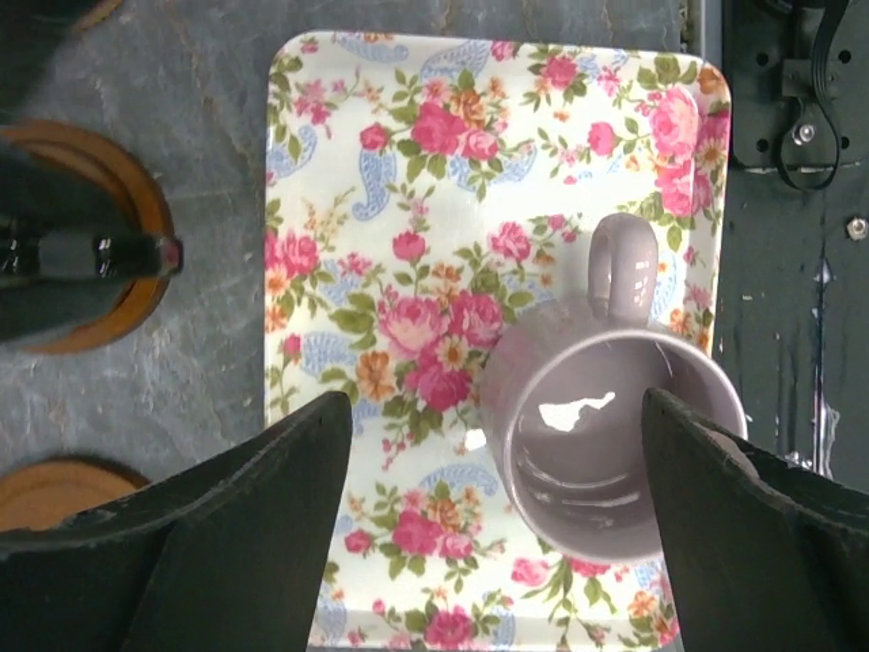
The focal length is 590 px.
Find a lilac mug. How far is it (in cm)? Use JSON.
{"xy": [569, 438], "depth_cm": 29.8}
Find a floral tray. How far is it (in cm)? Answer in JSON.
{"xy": [460, 148], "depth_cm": 28.2}
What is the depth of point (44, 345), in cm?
27.5
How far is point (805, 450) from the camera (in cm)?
30.7
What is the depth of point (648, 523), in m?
0.232
